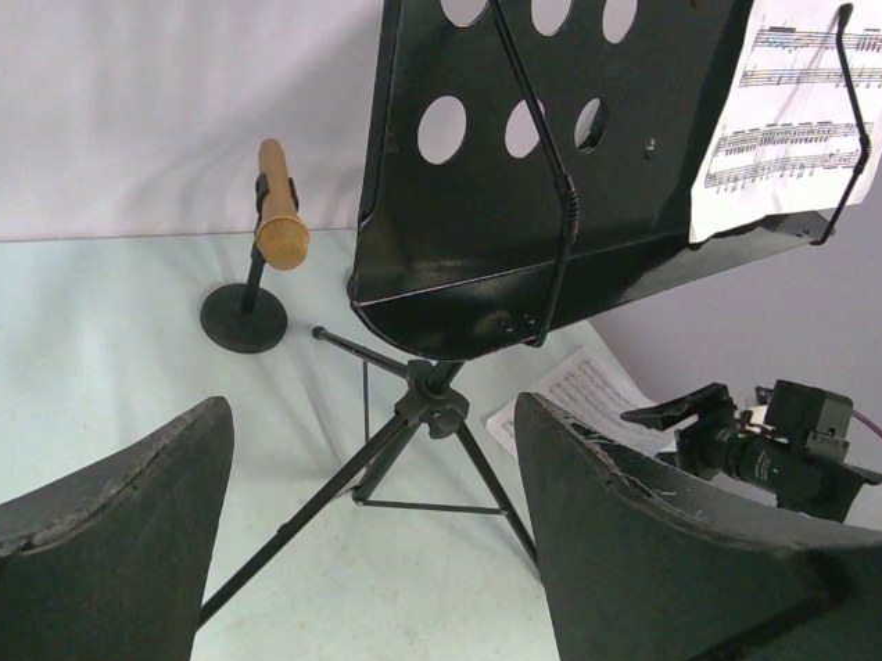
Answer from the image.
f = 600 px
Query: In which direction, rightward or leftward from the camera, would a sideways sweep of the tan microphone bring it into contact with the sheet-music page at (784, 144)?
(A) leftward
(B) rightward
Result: B
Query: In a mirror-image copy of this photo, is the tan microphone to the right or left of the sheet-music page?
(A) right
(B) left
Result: A
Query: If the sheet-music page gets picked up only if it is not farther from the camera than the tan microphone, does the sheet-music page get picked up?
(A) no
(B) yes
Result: B
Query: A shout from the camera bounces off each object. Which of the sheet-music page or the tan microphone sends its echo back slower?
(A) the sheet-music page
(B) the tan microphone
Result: B
